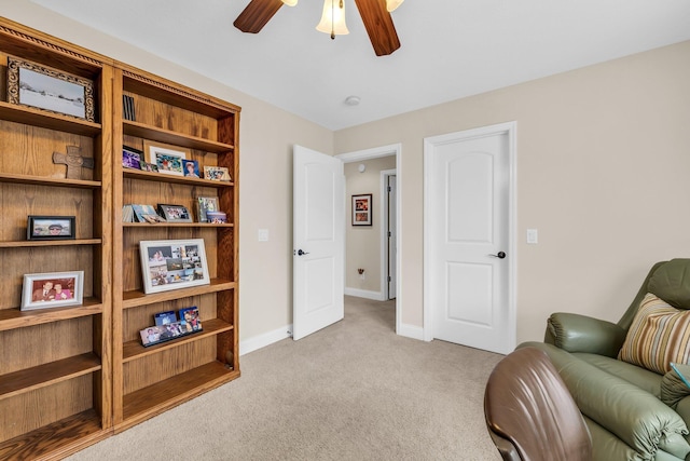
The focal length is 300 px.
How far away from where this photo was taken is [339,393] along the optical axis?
2.12 metres

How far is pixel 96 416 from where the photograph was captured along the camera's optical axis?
179 centimetres

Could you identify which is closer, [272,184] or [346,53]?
[346,53]

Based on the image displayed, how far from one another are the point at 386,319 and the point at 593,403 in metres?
2.76

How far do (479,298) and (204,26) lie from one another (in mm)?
3117

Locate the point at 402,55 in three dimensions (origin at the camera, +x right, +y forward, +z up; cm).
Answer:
(43, 218, 129)

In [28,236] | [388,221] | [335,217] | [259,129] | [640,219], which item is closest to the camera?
[28,236]

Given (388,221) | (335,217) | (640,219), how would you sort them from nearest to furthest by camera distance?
(640,219) < (335,217) < (388,221)

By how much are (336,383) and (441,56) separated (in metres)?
2.57

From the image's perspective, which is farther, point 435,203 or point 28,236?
point 435,203

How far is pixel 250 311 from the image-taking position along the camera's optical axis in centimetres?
285

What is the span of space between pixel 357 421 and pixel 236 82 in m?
2.80

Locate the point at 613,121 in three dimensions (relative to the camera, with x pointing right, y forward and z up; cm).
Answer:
(203, 223, 82)

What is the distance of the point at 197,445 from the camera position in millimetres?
1625

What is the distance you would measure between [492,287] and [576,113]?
5.27 feet

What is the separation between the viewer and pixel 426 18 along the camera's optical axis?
1.79 meters

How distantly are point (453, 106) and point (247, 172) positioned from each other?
6.94ft

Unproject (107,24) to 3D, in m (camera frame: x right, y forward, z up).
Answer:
(-1.51, 1.88, 1.31)

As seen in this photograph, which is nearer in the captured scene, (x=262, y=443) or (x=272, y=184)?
(x=262, y=443)

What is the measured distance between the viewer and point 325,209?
3.46 metres

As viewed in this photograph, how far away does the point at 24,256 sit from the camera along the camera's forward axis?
166cm

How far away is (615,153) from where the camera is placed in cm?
222

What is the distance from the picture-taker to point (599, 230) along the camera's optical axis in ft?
7.44
